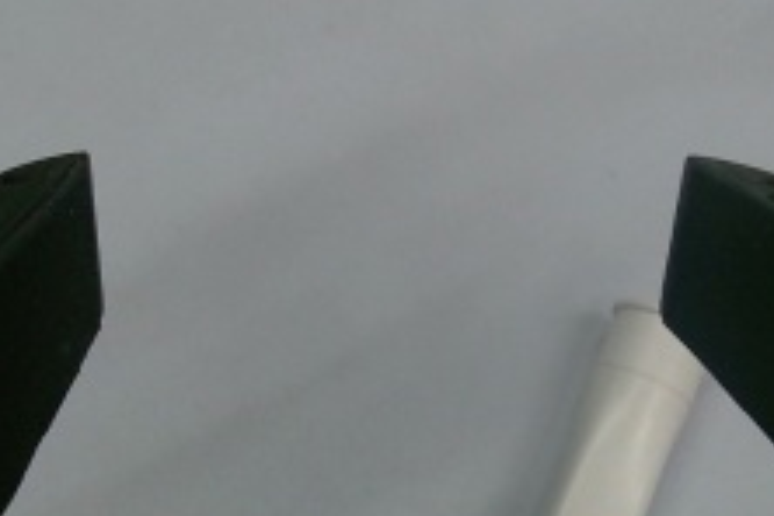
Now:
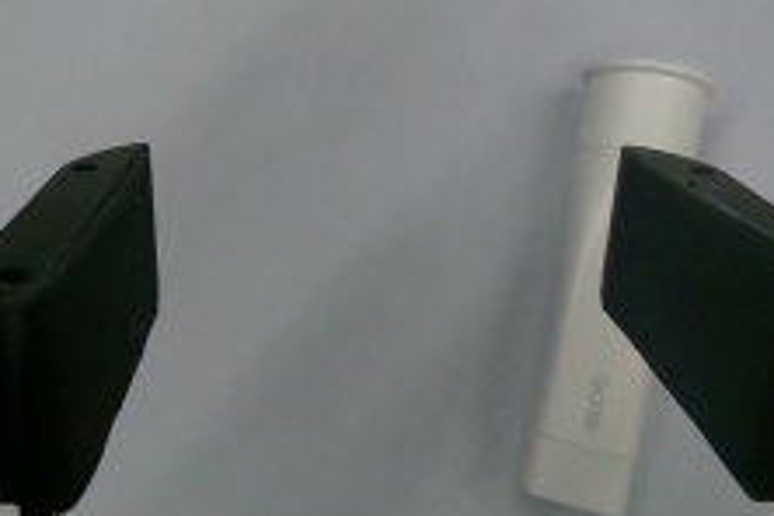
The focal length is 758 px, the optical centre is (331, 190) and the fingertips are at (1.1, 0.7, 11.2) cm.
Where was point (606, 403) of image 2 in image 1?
out of view
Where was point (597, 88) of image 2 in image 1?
[625, 321]
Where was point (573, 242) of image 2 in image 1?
[580, 442]
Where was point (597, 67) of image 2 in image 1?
[629, 304]
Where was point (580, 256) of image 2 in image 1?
[585, 454]
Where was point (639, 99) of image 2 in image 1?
[659, 338]
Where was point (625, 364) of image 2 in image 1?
out of view
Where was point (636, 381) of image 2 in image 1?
out of view
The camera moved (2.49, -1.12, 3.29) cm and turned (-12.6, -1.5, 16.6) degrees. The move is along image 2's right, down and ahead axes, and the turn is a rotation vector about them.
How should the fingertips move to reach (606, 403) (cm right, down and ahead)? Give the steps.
Same point in image 1: out of view, so can't triangulate
Depth ~ 15.1 cm
Right of the camera = (x - centre x) * depth / focal length = (606 - 331) * 15.1 / 758 = 5.5 cm
Down from the camera = (y - centre y) * depth / focal length = (403 - 190) * 15.1 / 758 = 4.2 cm
From the fingertips = (right, down, depth) - fingertips = (5.5, 4.2, 15.1) - (1.1, 0.7, 11.2) = (4.4, 3.5, 3.9) cm
If I closed now, would that point be between the fingertips? no
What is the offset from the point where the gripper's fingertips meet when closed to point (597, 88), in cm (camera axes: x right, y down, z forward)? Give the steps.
Same point in image 1: (625, 321)
Lens distortion: small
With the camera's turn undone = (625, 321) rotated by (12.6, 1.5, -16.6) degrees = (649, 63)
Disparity in x = 649 - 597 = 52 px
Pixels from centre = 649 - 331 = 318 px
Depth = (focal length * move right - pixels from centre * move ahead) / disparity = (758 * 2.49 - 318 * 3.29) / 52 = (1887.42 - 1046.22) / 52 = 841.2 / 52 = 16.2 cm
Right of the camera = (x - centre x) * depth / focal length = (597 - 331) * 16.2 / 758 = 5.7 cm
Down from the camera = (y - centre y) * depth / focal length = (88 - 190) * 16.2 / 758 = -2.2 cm
From the fingertips = (right, down, depth) - fingertips = (5.7, -2.2, 16.2) - (1.1, 0.7, 11.2) = (4.6, -2.9, 5.0) cm
If I closed now, would that point be between the fingertips? no
